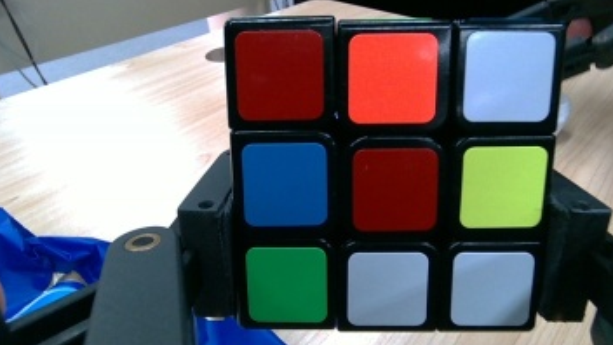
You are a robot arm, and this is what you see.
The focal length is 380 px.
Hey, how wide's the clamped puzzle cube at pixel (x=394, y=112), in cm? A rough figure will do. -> 6 cm.
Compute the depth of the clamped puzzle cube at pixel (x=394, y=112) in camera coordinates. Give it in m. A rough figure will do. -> 0.07 m.
